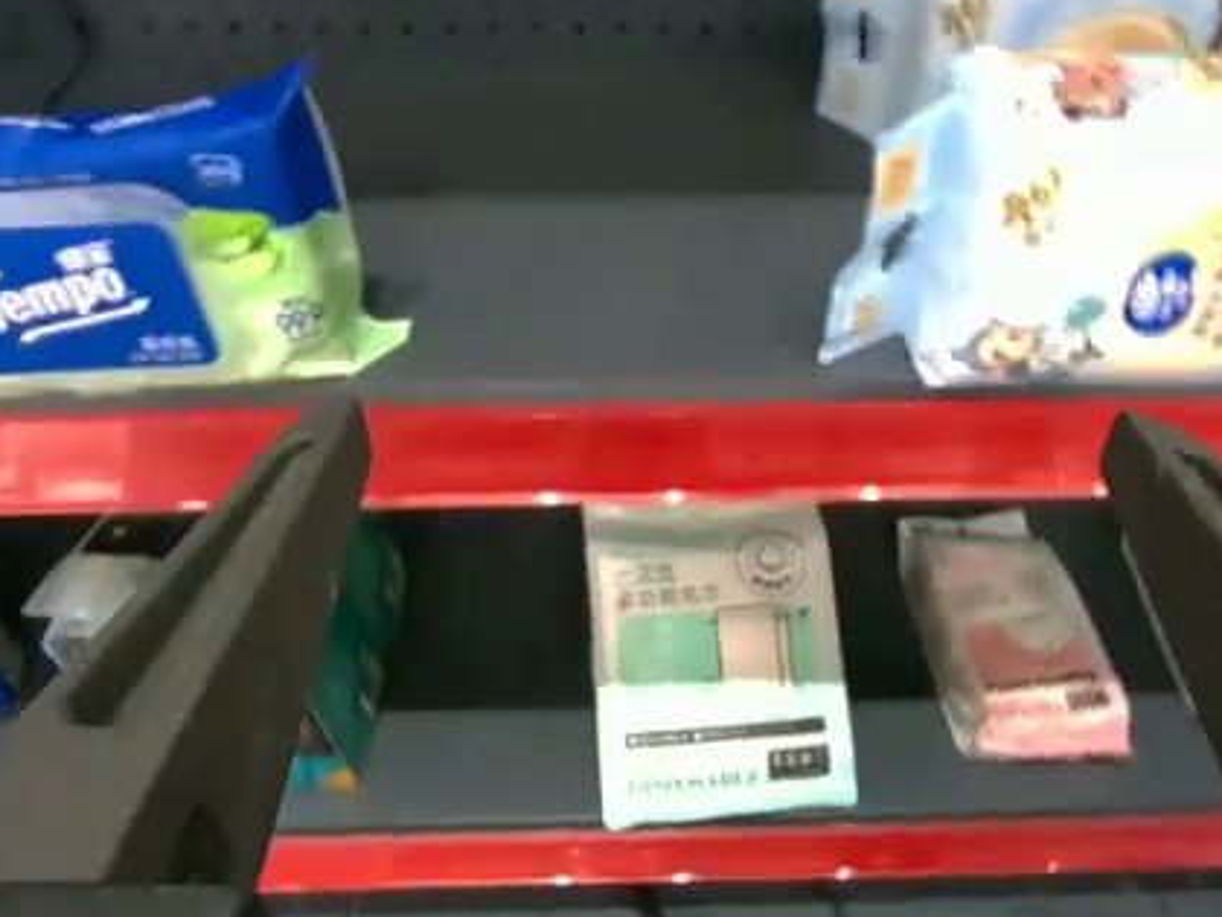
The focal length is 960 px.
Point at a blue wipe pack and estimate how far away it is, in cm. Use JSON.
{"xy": [77, 234], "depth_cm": 30.9}
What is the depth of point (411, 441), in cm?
36.2
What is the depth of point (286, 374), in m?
0.359
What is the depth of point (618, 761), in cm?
63.6
